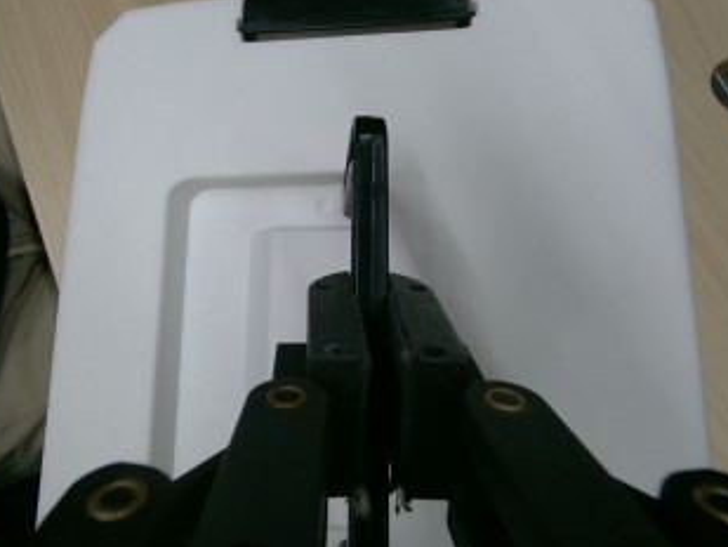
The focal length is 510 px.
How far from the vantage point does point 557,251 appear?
12.3cm

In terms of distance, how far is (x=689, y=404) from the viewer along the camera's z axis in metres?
0.112

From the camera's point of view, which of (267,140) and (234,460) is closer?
(234,460)

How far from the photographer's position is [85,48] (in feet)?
1.240

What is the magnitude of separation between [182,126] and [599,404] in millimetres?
128

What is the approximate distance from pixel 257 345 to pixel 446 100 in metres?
0.081

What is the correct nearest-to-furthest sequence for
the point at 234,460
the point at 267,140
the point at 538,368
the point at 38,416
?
the point at 234,460 → the point at 538,368 → the point at 267,140 → the point at 38,416

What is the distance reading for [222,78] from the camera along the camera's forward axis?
147 millimetres

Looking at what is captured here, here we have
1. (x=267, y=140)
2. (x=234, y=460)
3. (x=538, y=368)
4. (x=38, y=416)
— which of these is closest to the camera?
(x=234, y=460)

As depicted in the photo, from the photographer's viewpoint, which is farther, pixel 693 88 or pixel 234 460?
pixel 693 88

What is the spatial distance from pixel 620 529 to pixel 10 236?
522 mm

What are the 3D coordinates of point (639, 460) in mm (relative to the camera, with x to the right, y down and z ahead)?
(56, 39, 110)

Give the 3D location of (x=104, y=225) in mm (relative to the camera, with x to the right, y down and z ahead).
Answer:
(-73, -14, 138)

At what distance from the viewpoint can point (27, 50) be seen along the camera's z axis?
1.226 ft

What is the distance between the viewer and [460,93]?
0.446ft

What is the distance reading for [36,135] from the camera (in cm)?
35.7

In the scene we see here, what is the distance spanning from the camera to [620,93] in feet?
0.425

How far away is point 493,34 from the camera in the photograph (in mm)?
139

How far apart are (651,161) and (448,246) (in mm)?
50

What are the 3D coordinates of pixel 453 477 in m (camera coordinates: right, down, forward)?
(0.013, 0.029, 0.075)

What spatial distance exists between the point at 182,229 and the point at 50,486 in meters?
0.074

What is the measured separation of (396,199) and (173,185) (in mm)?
62

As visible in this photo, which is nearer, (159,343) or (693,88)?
(159,343)
